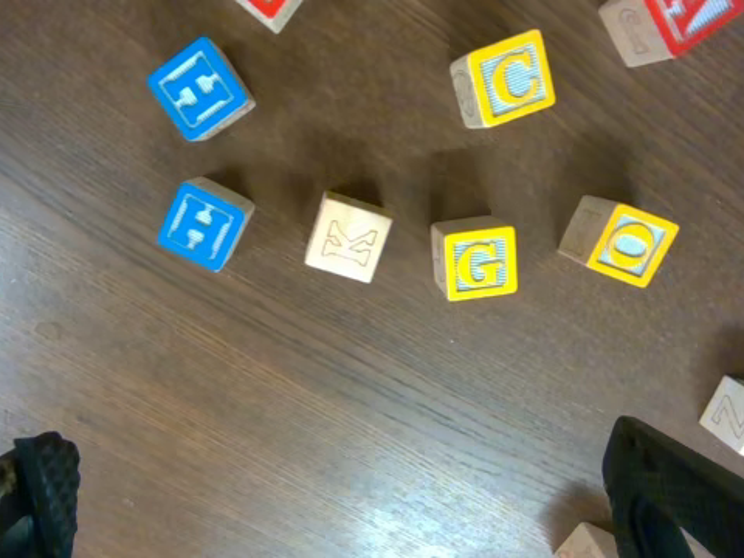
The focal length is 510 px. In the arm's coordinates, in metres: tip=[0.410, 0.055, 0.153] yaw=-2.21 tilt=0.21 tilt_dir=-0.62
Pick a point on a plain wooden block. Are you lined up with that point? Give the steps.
Plain wooden block: pixel (351, 230)
Where the gripper would land: (325, 267)
Error right in the image ≈ 0.011 m
Error up in the image ≈ 0.024 m
Image right, in the arm's axes = (cos(yaw), sin(yaw)) = (cos(-2.21), sin(-2.21)) = (-0.597, -0.803)
Image up, in the arm's axes = (-sin(yaw), cos(yaw)) = (0.803, -0.597)
Move = error right · image right + error up · image up = 0.011 · (-0.597, -0.803) + 0.024 · (0.803, -0.597) = (0.013, -0.023) m
Target = tip + move = (0.410, 0.055) + (0.013, -0.023) = (0.423, 0.032) m
Distance to move = √(0.013² + (-0.023)²) = 0.026 m
Lined up (within 0.02 m)? 0.026 ≥ 0.02, so no
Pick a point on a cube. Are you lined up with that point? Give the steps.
Cube: pixel (616, 237)
Where the gripper would land: (325, 267)
Error right in the image ≈ 0.126 m
Error up in the image ≈ 0.021 m
Image right, in the arm's axes = (cos(yaw), sin(yaw)) = (cos(-2.21), sin(-2.21)) = (-0.597, -0.803)
Image up, in the arm's axes = (-sin(yaw), cos(yaw)) = (0.803, -0.597)
Move = error right · image right + error up · image up = 0.126 · (-0.597, -0.803) + 0.021 · (0.803, -0.597) = (-0.058, -0.114) m
Target = tip + move = (0.410, 0.055) + (-0.058, -0.114) = (0.352, -0.059) m
Distance to move = √((-0.058)² + (-0.114)²) = 0.128 m
Lined up (within 0.02 m)? 0.128 ≥ 0.02, so no
